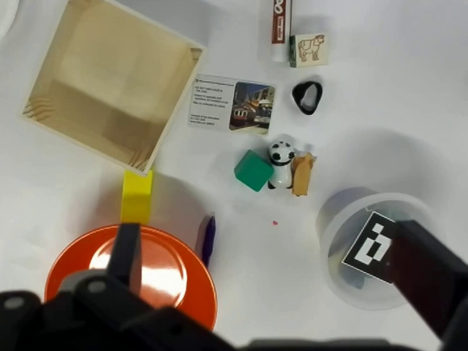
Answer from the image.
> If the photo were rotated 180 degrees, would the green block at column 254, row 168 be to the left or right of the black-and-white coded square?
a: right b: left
a: right
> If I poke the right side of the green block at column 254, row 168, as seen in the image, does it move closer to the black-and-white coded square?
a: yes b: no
b: no
